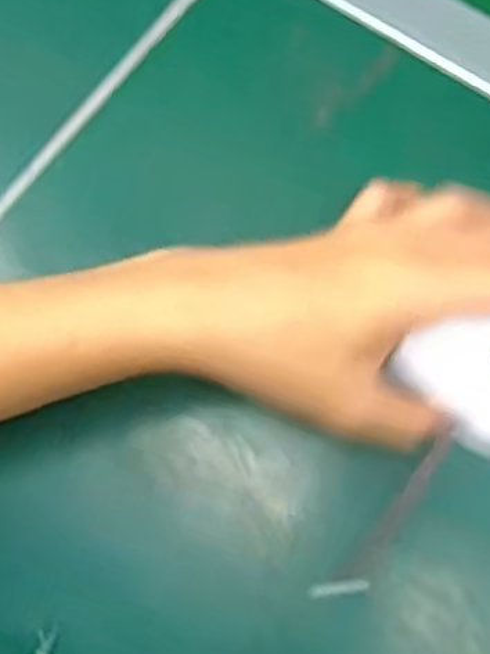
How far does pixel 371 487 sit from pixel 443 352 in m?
0.070

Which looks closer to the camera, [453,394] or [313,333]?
[313,333]

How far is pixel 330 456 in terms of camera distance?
14.65 inches

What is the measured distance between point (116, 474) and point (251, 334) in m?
0.113

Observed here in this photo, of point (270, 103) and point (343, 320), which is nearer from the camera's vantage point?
point (343, 320)

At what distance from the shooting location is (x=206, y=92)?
0.401 metres

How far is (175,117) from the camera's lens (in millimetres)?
402

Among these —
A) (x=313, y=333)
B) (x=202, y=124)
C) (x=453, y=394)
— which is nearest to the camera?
(x=313, y=333)

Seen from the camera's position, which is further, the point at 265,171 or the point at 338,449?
the point at 265,171

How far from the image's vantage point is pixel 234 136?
1.344ft

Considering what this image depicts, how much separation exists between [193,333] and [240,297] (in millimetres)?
22

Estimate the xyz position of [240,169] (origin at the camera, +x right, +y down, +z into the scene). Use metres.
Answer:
(-0.003, -0.083, 0.415)

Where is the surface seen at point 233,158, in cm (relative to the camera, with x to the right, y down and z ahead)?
(-0.6, -8.8, 41.3)

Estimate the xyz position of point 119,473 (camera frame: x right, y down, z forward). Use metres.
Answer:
(-0.055, 0.063, 0.374)

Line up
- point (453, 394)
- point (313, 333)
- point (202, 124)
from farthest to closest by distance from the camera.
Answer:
point (202, 124), point (453, 394), point (313, 333)

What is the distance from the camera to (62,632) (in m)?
0.365

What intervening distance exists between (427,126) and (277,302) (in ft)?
0.560

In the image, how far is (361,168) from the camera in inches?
16.60

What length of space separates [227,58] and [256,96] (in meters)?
0.024

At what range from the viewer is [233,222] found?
0.422 meters

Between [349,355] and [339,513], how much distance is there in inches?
3.84

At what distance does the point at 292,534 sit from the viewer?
371mm

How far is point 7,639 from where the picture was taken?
36.1 cm
